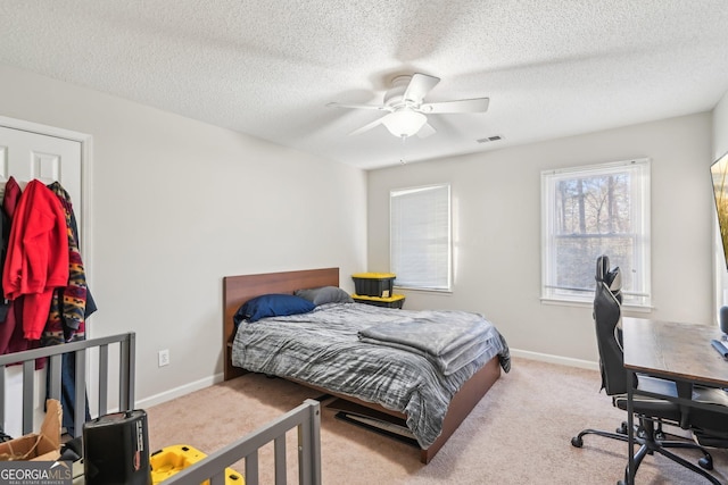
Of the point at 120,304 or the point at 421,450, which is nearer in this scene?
the point at 421,450

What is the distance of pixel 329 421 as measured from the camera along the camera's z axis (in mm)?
2549

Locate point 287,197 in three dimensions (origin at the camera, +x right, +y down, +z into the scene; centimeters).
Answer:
(-90, -53, 403)

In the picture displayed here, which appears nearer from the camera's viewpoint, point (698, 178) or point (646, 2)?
point (646, 2)

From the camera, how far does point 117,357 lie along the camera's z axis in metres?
2.65

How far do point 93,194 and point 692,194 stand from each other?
493 centimetres

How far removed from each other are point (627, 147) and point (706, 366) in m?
2.47

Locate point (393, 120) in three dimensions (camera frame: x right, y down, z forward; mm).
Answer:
(210, -882, 2502)

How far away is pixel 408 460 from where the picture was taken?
2.08 metres

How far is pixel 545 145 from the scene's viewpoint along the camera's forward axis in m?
3.79

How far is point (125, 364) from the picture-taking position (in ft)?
5.35

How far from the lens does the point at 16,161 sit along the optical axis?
2.23 meters

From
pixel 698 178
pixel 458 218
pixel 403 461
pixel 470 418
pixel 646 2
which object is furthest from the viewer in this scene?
pixel 458 218

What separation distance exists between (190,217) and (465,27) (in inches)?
104

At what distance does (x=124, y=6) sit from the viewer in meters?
1.70

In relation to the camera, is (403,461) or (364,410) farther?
(364,410)

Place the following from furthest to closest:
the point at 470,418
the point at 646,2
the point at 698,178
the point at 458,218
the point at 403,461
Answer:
the point at 458,218 → the point at 698,178 → the point at 470,418 → the point at 403,461 → the point at 646,2

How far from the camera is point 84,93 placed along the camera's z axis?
2.53 metres

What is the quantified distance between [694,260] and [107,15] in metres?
4.62

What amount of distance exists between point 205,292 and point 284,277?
0.91 m

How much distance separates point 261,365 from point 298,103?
223cm

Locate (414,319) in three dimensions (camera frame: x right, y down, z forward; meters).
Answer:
(0.45, 0.68, 3.04)

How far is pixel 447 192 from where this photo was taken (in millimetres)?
4488
